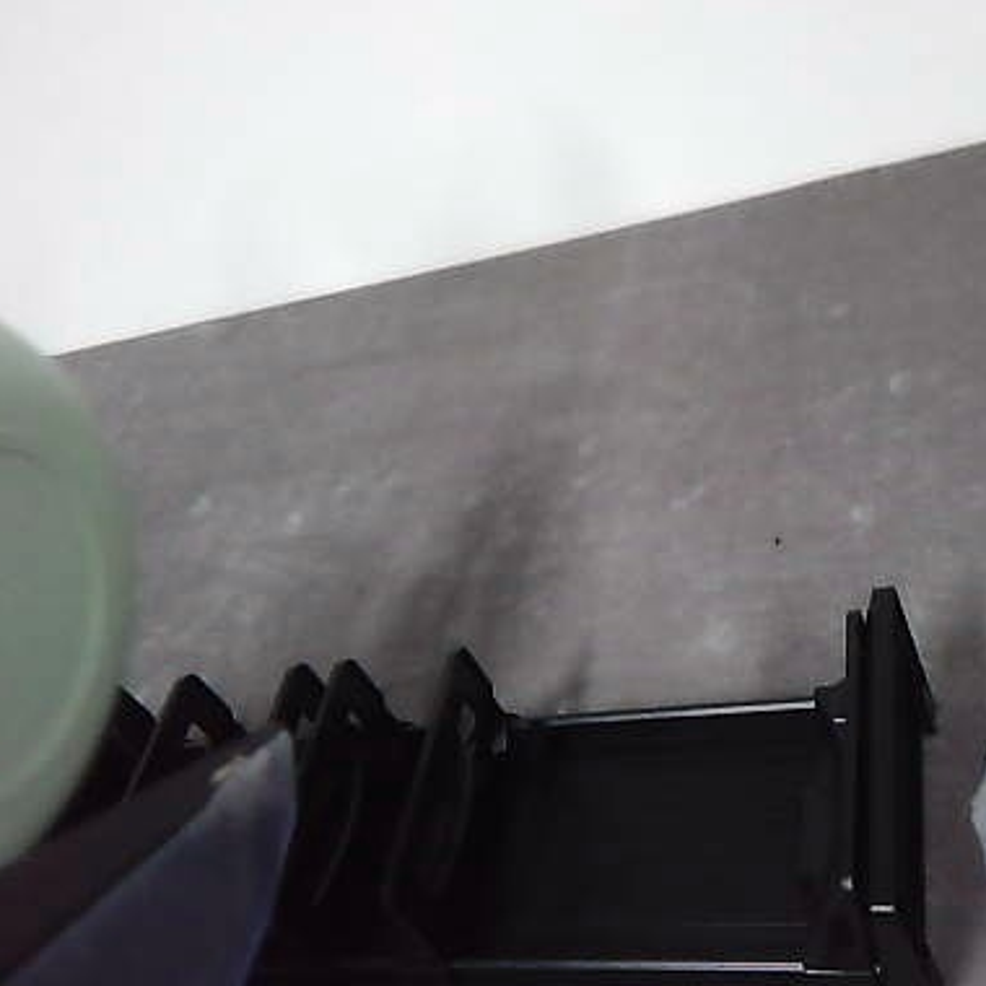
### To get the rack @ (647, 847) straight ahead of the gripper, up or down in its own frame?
Down.

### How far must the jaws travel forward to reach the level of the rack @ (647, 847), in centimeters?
26.1 centimeters.

